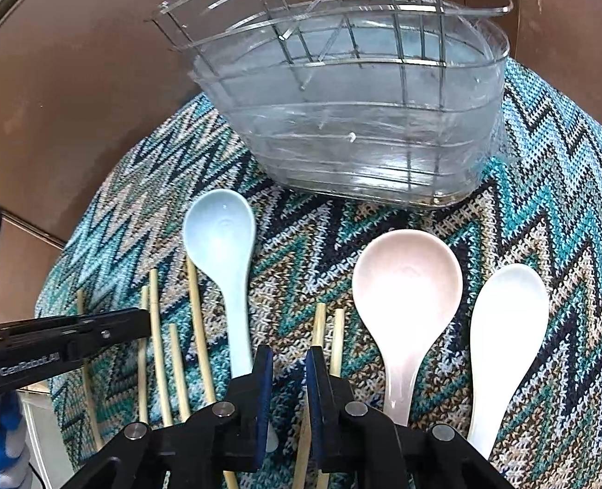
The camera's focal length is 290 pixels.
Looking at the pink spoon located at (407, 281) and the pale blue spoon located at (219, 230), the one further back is the pale blue spoon.
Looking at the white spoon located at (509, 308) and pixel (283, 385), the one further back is pixel (283, 385).
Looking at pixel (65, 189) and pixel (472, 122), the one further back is pixel (65, 189).
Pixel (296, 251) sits sixteen centimetres from the camera.
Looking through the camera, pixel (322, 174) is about fifteen centimetres away.
